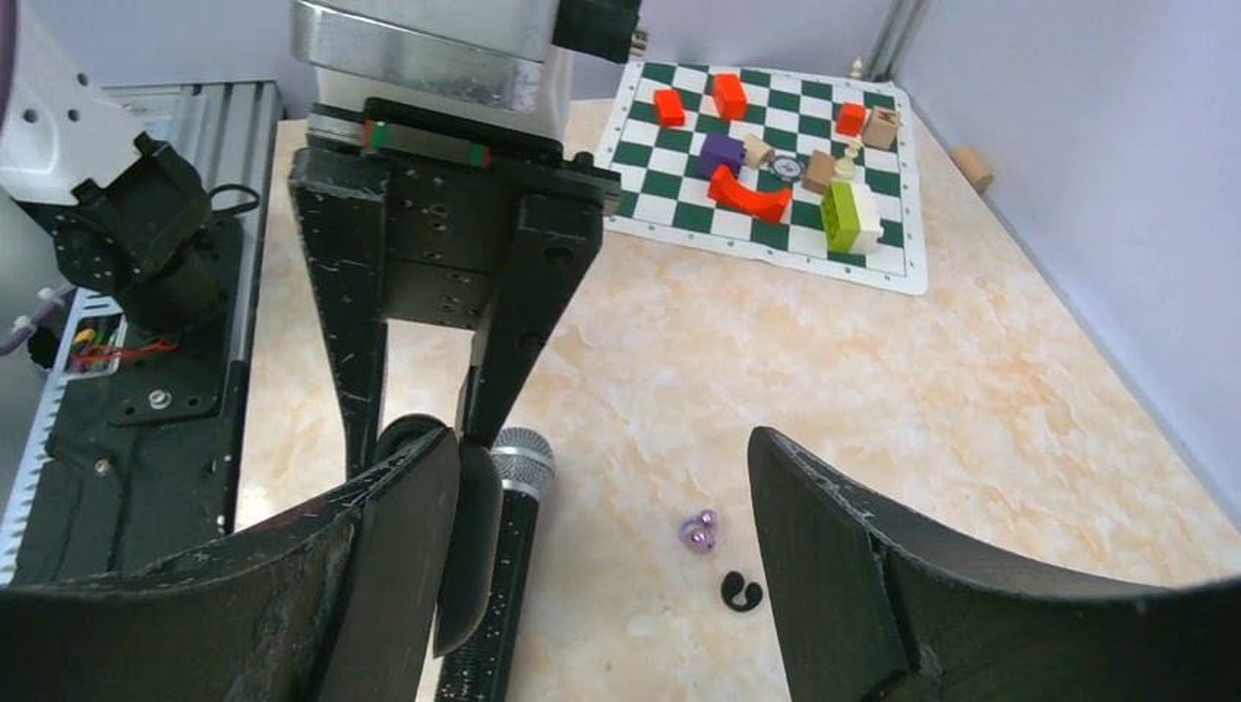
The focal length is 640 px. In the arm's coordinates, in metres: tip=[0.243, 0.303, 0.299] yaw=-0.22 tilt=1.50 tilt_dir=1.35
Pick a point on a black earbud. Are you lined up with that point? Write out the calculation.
Black earbud: pixel (742, 591)
Going straight down, the gripper lands at: (555, 670)
Offset right in the picture ~ 0.118 m
Offset up in the picture ~ 0.048 m
Picture right, in the arm's axes = (cos(yaw), sin(yaw)) = (cos(-0.22), sin(-0.22)) = (0.976, -0.218)
Picture up, in the arm's axes = (-sin(yaw), cos(yaw)) = (0.218, 0.976)
Move = offset right * picture right + offset up * picture up = 0.118 * (0.976, -0.218) + 0.048 * (0.218, 0.976) = (0.126, 0.021) m
Target = tip + move = (0.243, 0.303) + (0.126, 0.021) = (0.369, 0.324) m
Length of the move = sqrt(0.126**2 + 0.021**2) = 0.128 m
Lined up (within 0.02 m)? 0.128 >= 0.02, so no
